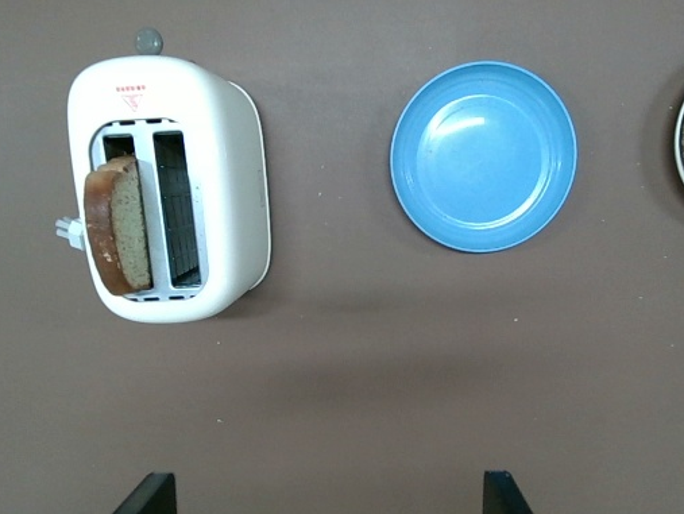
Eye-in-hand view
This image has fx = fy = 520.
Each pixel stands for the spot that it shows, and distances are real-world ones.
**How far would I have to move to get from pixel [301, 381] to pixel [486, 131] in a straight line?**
Measured in 3D, the distance from pixel [301, 381] to pixel [486, 131] is 35.5 cm.

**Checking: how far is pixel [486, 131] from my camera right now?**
Measured from the camera, pixel [486, 131] is 56.2 cm away.

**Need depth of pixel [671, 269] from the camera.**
The photo places pixel [671, 269] at a depth of 58.1 cm.

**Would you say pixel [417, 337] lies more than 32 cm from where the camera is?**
Yes.

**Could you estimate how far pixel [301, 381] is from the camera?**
Relative to the camera, pixel [301, 381] sits at a depth of 62.6 cm.

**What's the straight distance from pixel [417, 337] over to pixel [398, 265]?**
The 3D distance between pixel [417, 337] and pixel [398, 265] comes to 9.0 cm.

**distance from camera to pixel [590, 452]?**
Pixel [590, 452] has a depth from the camera of 62.1 cm.

